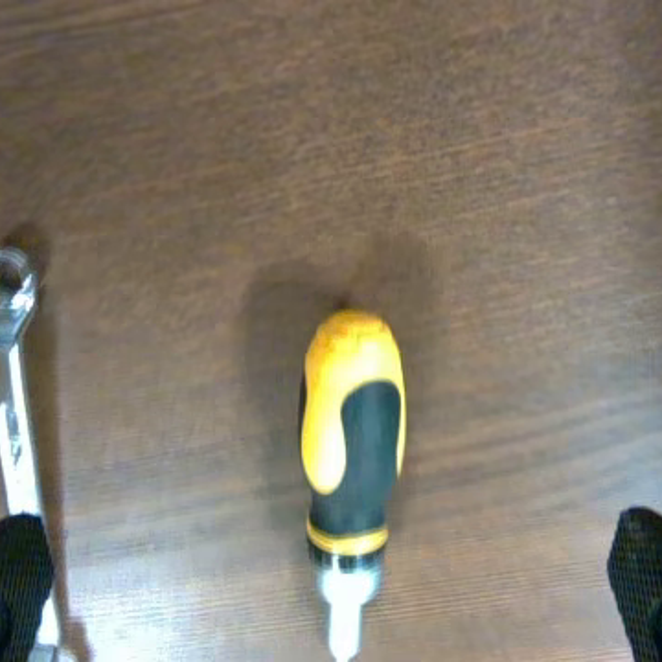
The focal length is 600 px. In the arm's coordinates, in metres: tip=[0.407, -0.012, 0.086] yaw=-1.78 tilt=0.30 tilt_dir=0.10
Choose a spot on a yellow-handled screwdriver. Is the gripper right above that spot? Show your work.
Yellow-handled screwdriver: pixel (352, 388)
Going straight down, the gripper lands at: (352, 420)
Offset right in the image ≈ 0.000 m
Offset up in the image ≈ 0.008 m
Image right, in the arm's axes = (cos(yaw), sin(yaw)) = (cos(-1.78), sin(-1.78)) = (-0.208, -0.978)
Image up, in the arm's axes = (-sin(yaw), cos(yaw)) = (0.978, -0.208)
Move = offset right × image right + offset up × image up = 0.000 × (-0.208, -0.978) + 0.008 × (0.978, -0.208) = (0.008, -0.002) m
New position = tip + move = (0.407, -0.012) + (0.008, -0.002) = (0.415, -0.014) m
Length of the move = √(0.008² + (-0.002)²) = 0.008 m
Lined up (within 0.02 m)? 0.008 < 0.02, so yes
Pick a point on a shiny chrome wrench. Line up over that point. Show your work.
Shiny chrome wrench: pixel (8, 273)
Going straight down, the gripper lands at: (352, 420)
Offset right in the image ≈ -0.110 m
Offset up in the image ≈ 0.035 m
Image right, in the arm's axes = (cos(yaw), sin(yaw)) = (cos(-1.78), sin(-1.78)) = (-0.208, -0.978)
Image up, in the arm's axes = (-sin(yaw), cos(yaw)) = (0.978, -0.208)
Move = offset right × image right + offset up × image up = -0.110 × (-0.208, -0.978) + 0.035 × (0.978, -0.208) = (0.057, 0.100) m
New position = tip + move = (0.407, -0.012) + (0.057, 0.100) = (0.464, 0.088) m
Length of the move = √(0.057² + 0.100²) = 0.115 m
Lined up before the move (within 0.02 m)? 0.115 ≥ 0.02, so no
